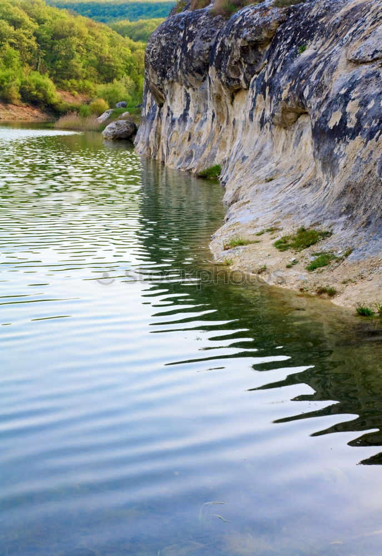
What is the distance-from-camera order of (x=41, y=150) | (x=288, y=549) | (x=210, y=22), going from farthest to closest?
1. (x=41, y=150)
2. (x=210, y=22)
3. (x=288, y=549)

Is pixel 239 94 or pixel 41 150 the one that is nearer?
pixel 239 94

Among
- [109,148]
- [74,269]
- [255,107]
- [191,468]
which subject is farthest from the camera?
[109,148]

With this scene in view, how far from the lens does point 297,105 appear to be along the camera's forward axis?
13.7 meters

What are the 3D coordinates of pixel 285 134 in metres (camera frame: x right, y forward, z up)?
(2.56, 15.19, 3.89)

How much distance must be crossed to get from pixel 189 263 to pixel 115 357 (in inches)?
191

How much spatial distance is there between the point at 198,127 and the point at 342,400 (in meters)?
24.5

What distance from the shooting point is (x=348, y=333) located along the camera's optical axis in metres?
6.36

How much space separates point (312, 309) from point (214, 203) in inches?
419

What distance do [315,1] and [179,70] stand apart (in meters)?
13.3

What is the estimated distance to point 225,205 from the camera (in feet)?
56.1

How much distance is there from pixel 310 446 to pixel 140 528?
137cm

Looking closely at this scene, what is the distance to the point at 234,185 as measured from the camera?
693 inches

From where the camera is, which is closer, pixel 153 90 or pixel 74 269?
pixel 74 269

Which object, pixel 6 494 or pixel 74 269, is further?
pixel 74 269

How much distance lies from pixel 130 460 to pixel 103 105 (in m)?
66.0

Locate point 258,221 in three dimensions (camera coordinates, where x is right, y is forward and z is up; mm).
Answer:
(1475, 12188, 1239)

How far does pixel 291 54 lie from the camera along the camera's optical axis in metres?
15.1

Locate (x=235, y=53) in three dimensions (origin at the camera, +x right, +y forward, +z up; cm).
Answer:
(154, 1941, 779)

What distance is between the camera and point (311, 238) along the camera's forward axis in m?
9.83

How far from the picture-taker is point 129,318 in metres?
6.89

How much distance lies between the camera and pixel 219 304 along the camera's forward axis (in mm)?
7617

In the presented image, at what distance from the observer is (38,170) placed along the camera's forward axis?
77.0ft
